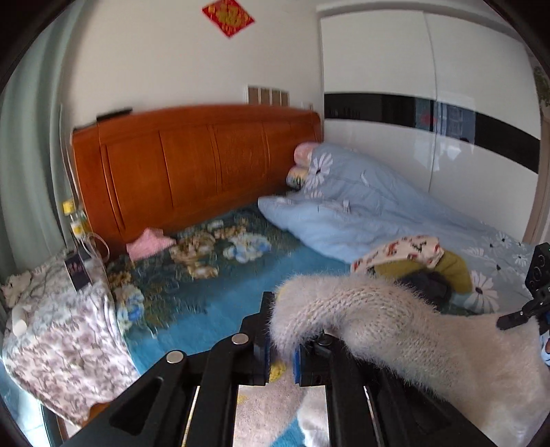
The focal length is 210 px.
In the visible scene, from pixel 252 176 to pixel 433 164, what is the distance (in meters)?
1.417

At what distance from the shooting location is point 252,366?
7.0cm

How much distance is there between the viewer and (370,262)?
22.71 inches

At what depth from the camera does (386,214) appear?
37.92 inches

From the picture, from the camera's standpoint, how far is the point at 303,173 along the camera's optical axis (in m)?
1.332

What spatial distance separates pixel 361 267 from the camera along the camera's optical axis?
1.999ft

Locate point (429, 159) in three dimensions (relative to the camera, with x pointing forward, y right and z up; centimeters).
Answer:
(127.1, 120.3, 65.7)

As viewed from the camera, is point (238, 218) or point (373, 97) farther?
point (373, 97)

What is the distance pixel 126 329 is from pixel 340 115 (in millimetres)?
2116

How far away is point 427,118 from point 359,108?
24.09 inches

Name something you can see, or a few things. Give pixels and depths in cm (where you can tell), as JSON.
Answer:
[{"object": "fuzzy cream sweater", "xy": [395, 327]}, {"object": "wooden headboard", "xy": [193, 161], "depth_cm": 90.3}, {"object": "blue floral bed", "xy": [223, 285], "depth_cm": 64.5}]

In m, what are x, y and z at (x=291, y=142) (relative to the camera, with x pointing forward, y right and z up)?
(1.340, 0.090, 0.681)

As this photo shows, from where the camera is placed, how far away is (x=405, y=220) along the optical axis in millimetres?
928

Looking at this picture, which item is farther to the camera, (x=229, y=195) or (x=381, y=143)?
(x=381, y=143)

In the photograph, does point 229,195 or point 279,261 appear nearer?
point 279,261

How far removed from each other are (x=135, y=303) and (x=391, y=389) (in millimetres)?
700

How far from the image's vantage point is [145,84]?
0.672 metres

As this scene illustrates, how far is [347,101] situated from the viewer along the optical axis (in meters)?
1.534
